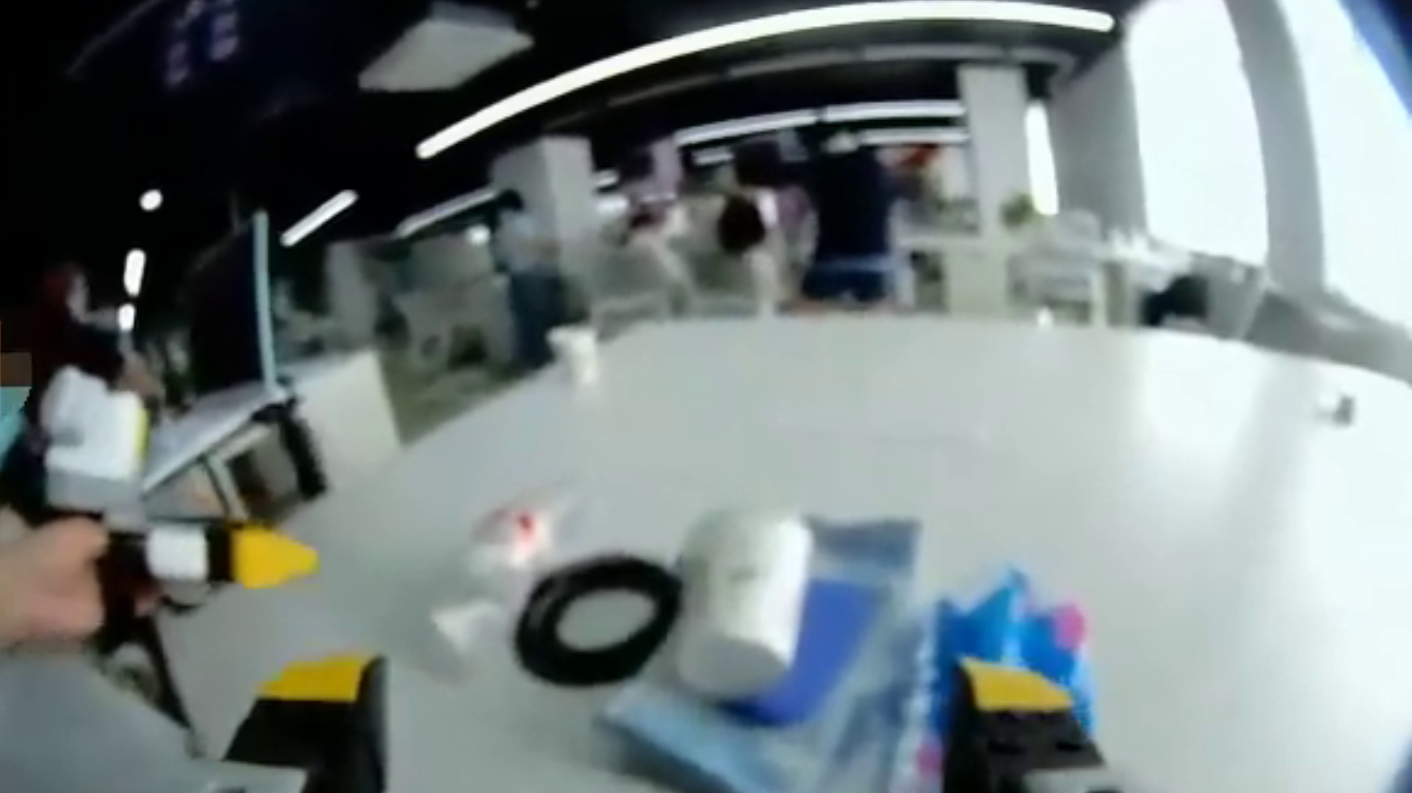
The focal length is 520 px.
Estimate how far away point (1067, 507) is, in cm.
31.8
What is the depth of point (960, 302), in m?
2.60
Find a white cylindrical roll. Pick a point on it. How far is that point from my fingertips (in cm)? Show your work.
Where the fingertips would meet: pixel (698, 648), depth ≈ 12.8 cm
White cylindrical roll: pixel (743, 560), depth ≈ 24.1 cm
Forward = object depth - fingertip depth = 24.1 - 12.8 = 11.3 cm
Right of the fingertips ≈ 3.1 cm
Down from the fingertips ≈ 0.4 cm
Straight-line distance = sqrt(forward^2 + right^2 + down^2) = sqrt(11.3^2 + 3.1^2 + 0.4^2) = 11.7 cm
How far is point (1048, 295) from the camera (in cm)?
227.5
